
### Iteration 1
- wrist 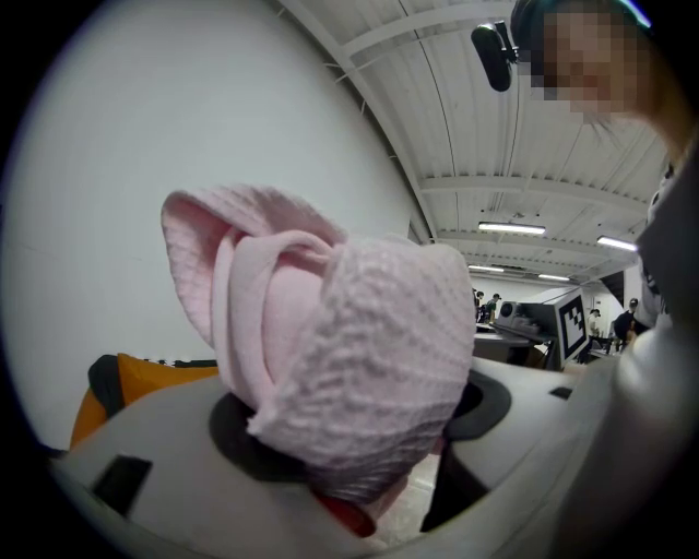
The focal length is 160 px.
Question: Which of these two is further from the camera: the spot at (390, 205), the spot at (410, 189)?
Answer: the spot at (410, 189)


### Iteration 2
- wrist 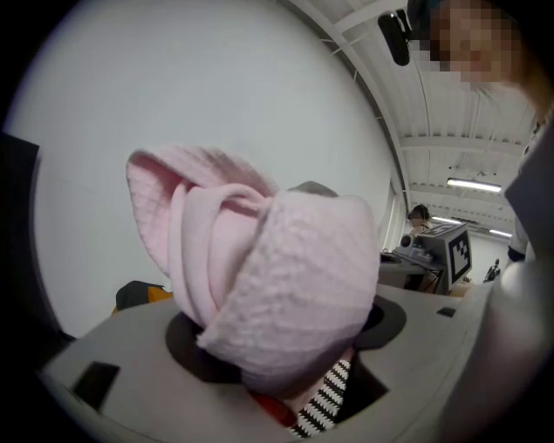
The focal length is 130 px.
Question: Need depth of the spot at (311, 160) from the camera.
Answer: 0.83 m

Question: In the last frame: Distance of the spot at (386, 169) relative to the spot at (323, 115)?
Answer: 1.95 m

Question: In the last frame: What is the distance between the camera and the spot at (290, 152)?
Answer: 0.73 m

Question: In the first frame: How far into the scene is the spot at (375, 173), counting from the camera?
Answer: 1.67 m

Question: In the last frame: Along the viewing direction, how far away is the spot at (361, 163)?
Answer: 1.23 m

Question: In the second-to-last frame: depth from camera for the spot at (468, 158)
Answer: 1.77 m

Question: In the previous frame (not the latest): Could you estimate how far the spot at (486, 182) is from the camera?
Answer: 1.93 m

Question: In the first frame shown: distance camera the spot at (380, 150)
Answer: 1.69 m

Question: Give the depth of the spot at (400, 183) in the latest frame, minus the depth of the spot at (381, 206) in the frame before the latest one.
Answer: 0.98 m

